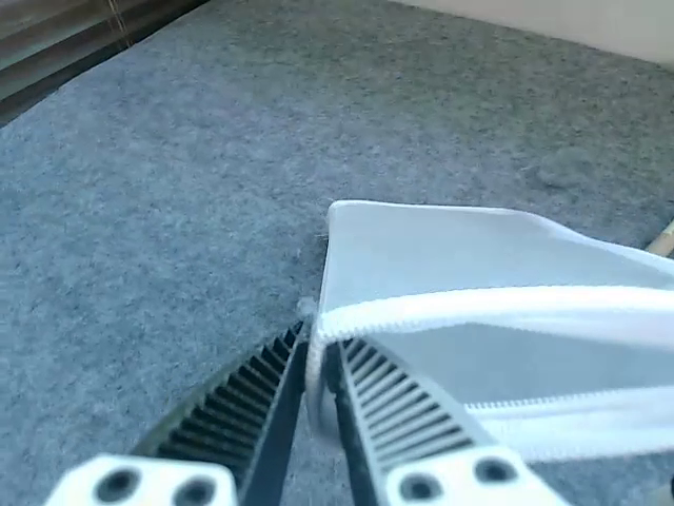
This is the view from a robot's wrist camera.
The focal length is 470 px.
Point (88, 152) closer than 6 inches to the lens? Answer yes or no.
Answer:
no
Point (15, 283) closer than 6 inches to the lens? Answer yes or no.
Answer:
no
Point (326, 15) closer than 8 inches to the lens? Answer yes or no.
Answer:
no
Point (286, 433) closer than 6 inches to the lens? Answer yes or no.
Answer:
yes
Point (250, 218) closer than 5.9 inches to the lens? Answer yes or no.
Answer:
no
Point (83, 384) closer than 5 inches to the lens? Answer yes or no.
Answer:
no
